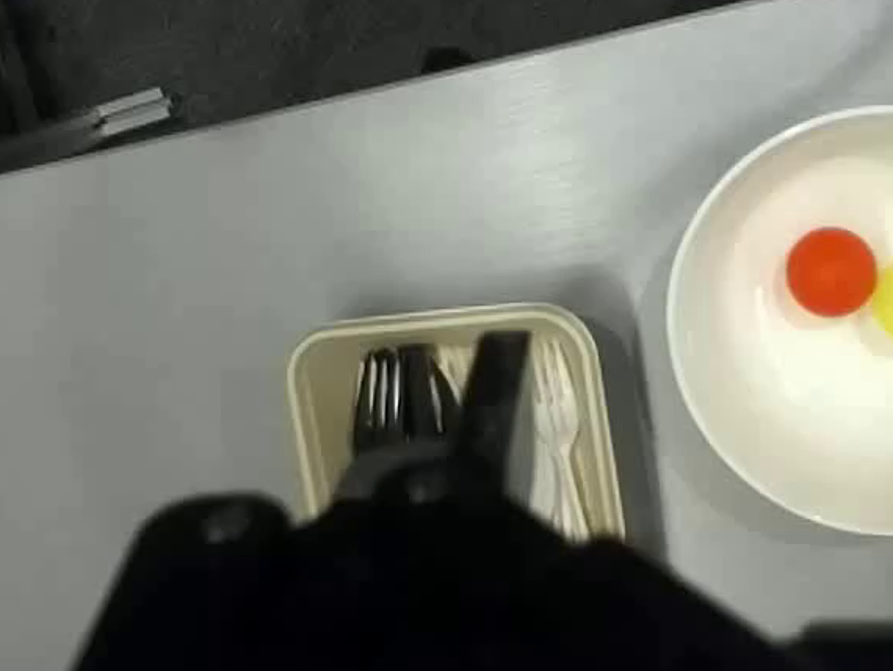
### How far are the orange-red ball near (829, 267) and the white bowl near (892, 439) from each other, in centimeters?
8.7 centimeters

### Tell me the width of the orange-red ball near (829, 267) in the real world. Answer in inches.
1.5 inches

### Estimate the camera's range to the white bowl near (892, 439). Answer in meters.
0.517 meters

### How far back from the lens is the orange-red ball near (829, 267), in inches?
19.5 inches

